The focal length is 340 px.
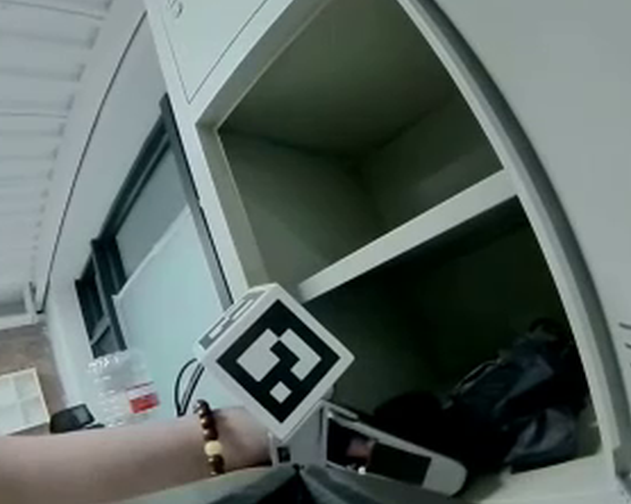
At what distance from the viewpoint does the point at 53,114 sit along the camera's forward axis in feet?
6.032

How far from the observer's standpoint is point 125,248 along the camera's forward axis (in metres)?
2.652

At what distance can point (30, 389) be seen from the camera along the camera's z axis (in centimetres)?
299.1

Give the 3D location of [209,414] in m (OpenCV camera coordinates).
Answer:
(-0.071, 0.109, 0.208)

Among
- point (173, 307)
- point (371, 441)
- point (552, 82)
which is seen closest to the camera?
point (552, 82)

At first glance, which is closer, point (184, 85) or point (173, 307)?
point (184, 85)

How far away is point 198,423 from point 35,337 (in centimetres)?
459.1

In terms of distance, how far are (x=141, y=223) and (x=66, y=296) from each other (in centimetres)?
172.1

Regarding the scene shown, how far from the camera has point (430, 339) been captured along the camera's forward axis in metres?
0.628

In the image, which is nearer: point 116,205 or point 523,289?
point 523,289

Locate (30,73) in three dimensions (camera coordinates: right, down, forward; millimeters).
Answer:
(-1591, -1075, 1519)

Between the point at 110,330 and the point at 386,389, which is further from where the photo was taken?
the point at 110,330

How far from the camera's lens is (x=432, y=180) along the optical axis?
0.622 m

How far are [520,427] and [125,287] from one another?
2.873 m

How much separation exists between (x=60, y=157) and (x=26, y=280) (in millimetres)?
2208

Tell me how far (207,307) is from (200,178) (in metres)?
1.491

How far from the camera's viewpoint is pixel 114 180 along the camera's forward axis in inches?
91.39

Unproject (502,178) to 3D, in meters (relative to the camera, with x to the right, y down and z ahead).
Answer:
(0.134, -0.055, 0.233)

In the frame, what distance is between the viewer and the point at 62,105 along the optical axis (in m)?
1.817

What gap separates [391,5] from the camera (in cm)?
31.1

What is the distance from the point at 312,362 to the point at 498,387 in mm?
171

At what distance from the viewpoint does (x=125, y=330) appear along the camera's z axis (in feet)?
8.558

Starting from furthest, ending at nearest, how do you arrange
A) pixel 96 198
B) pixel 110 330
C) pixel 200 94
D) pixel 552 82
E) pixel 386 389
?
pixel 110 330, pixel 96 198, pixel 386 389, pixel 200 94, pixel 552 82
